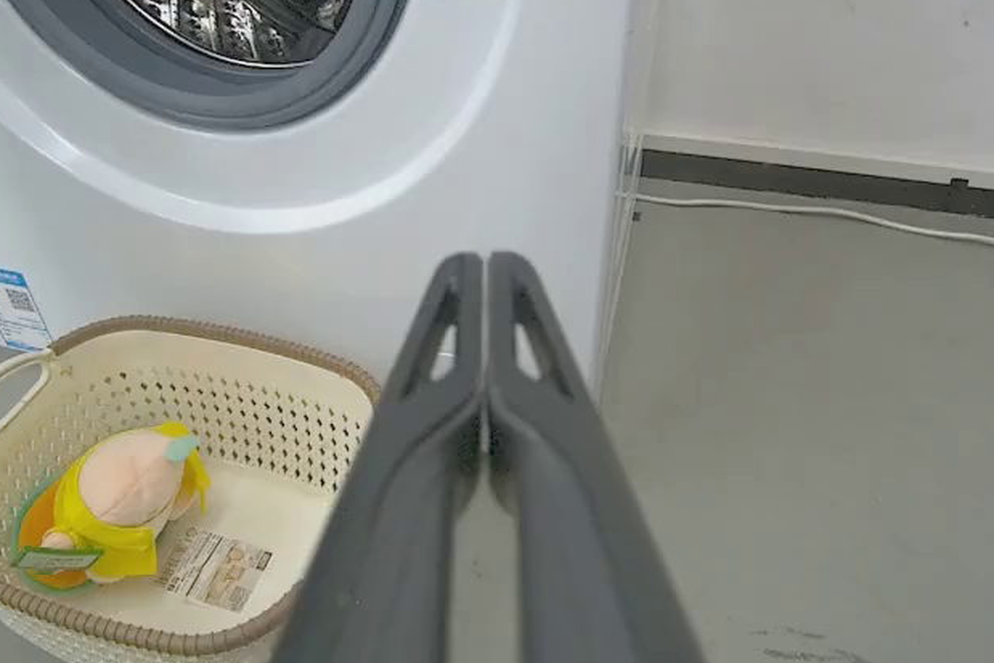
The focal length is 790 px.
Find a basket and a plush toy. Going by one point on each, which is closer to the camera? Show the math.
Basket: at (273, 403), depth: about 65.8 cm
Plush toy: at (130, 484), depth: about 54.4 cm
Depths: 54.4 < 65.8
Closer: plush toy
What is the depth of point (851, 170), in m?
1.014
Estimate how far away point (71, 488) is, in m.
0.551
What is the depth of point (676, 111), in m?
1.043
